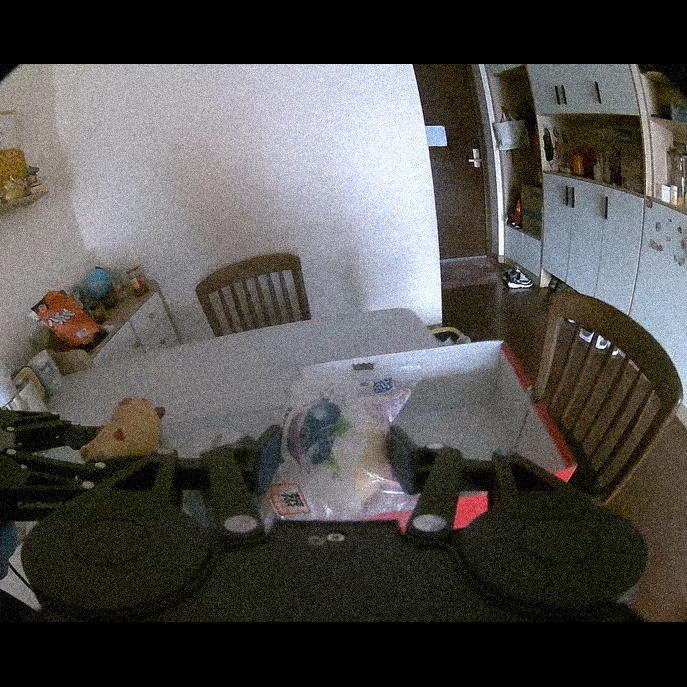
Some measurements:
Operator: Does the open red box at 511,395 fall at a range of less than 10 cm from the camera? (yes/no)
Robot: no
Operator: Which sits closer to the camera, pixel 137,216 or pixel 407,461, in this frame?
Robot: Closer: pixel 407,461
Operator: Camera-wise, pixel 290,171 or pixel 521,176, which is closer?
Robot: Pixel 290,171, by the look of it.
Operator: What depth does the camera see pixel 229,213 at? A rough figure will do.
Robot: The depth is 120 cm.
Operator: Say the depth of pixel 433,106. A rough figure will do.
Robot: Roughly 215 cm.
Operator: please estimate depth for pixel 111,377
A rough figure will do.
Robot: Approximately 73 cm.
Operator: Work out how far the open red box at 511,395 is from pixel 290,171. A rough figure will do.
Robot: About 117 cm apart.
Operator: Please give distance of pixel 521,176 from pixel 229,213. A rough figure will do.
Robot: Roughly 265 cm in a straight line.
